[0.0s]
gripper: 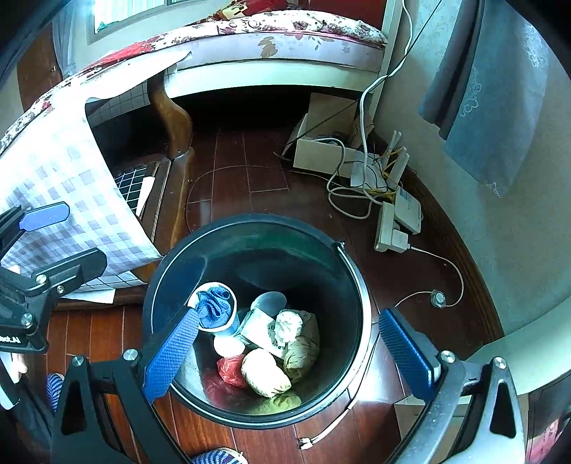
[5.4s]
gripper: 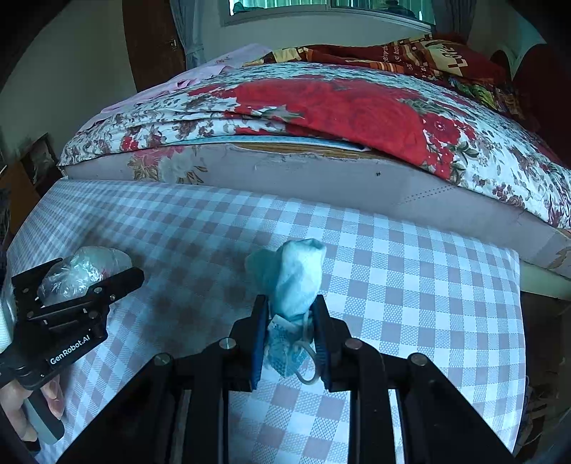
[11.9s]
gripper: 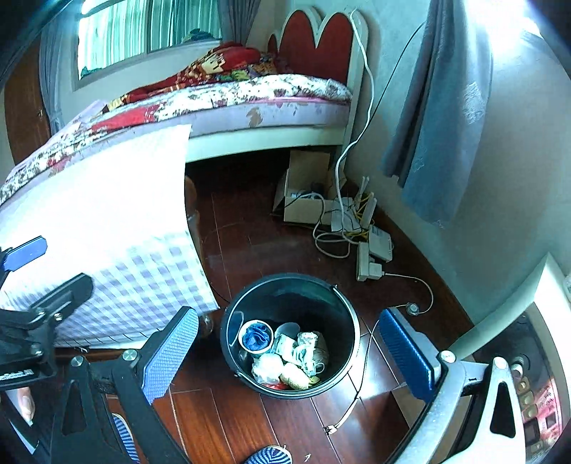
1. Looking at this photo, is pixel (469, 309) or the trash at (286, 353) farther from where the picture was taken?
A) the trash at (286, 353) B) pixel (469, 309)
B
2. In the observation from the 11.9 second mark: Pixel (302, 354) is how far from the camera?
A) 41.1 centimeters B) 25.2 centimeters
A
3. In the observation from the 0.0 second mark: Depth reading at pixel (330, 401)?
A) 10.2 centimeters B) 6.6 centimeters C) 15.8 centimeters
C
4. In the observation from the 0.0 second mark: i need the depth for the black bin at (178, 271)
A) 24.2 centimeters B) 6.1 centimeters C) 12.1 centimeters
A
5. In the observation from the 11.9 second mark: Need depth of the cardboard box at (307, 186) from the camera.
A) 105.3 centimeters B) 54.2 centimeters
A
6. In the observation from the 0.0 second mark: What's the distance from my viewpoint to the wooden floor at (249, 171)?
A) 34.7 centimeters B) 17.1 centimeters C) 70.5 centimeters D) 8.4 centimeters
C
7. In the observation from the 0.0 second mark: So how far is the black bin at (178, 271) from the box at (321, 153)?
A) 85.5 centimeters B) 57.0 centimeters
B
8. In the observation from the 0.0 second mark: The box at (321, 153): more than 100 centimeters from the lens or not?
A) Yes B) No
B
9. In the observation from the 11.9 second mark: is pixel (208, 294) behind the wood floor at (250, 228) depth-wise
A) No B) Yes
A
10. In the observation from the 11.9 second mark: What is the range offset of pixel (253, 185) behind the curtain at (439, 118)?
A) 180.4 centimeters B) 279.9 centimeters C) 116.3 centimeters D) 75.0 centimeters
D
